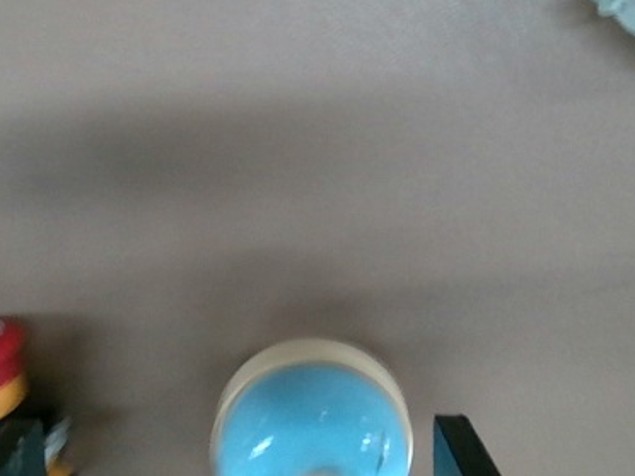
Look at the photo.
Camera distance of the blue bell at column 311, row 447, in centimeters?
Approx. 18.9 cm.

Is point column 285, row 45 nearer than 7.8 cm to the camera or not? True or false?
False.

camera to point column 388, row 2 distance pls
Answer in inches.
Approx. 7.5 in.

